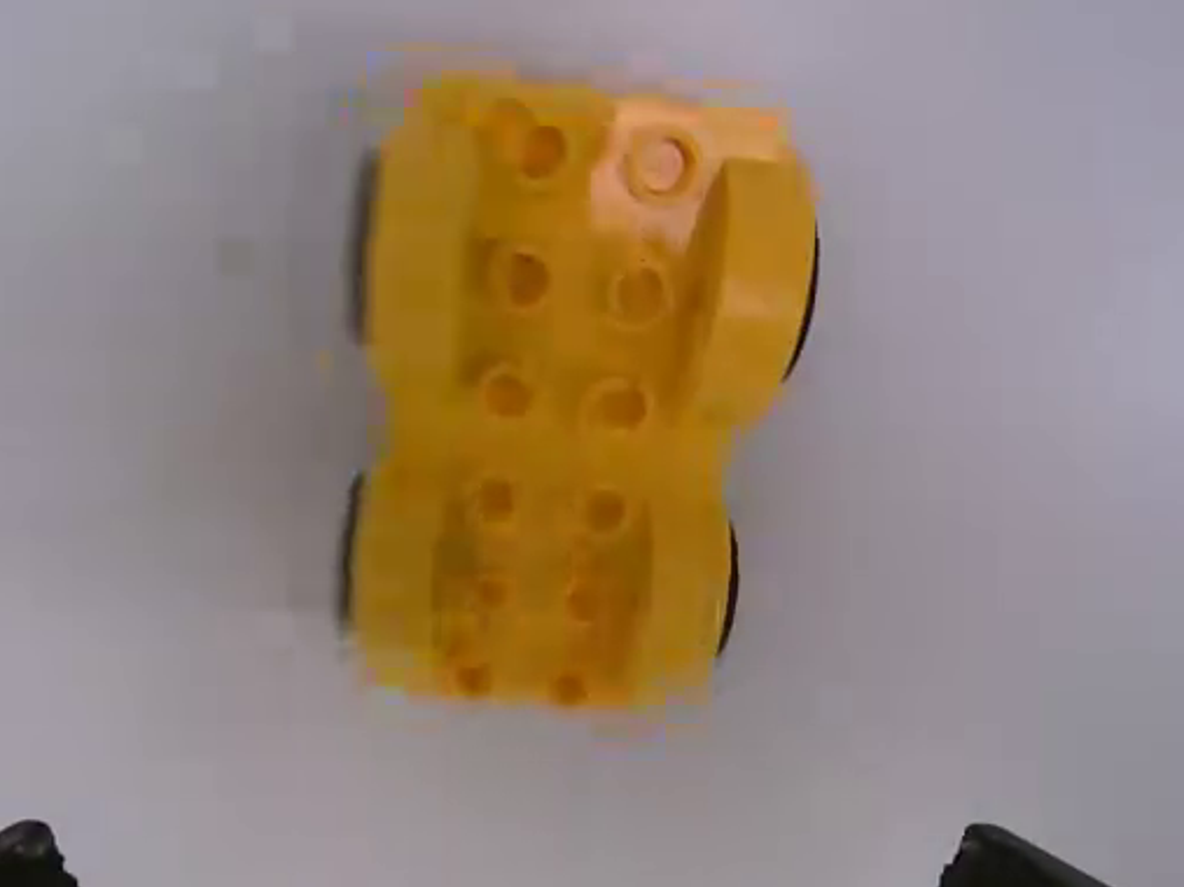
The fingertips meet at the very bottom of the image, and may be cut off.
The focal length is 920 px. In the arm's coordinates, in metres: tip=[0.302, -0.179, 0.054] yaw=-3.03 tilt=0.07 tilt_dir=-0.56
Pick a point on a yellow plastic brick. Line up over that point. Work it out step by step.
Yellow plastic brick: pixel (589, 257)
Where the gripper would land: (522, 614)
Offset right in the picture ≈ 0.009 m
Offset up in the picture ≈ 0.055 m
Picture right, in the arm's axes = (cos(yaw), sin(yaw)) = (cos(-3.03), sin(-3.03)) = (-0.994, -0.111)
Picture up, in the arm's axes = (-sin(yaw), cos(yaw)) = (0.111, -0.994)
Move = offset right × picture right + offset up × picture up = 0.009 × (-0.994, -0.111) + 0.055 × (0.111, -0.994) = (-0.003, -0.056) m
New position = tip + move = (0.302, -0.179) + (-0.003, -0.056) = (0.299, -0.235) m
Length of the move = √((-0.003)² + (-0.056)²) = 0.056 m
Lined up before the move (within 0.02 m)? 0.056 ≥ 0.02, so no
